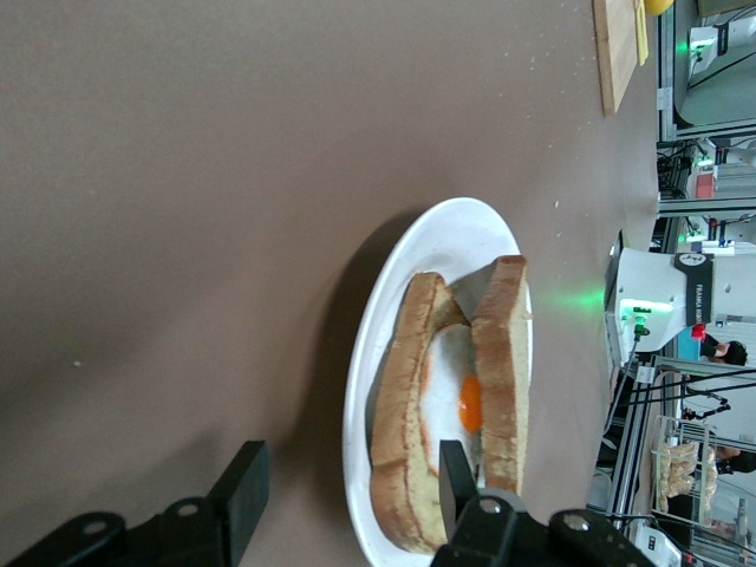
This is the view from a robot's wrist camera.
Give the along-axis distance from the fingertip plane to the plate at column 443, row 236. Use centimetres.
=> Along the gripper's pointing direction, the plate at column 443, row 236 lies ahead of the fingertips by 10.8 cm.
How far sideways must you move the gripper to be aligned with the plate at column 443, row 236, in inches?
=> Compared with the fingertips, the plate at column 443, row 236 sits off to the side by 1.8 in to the right.
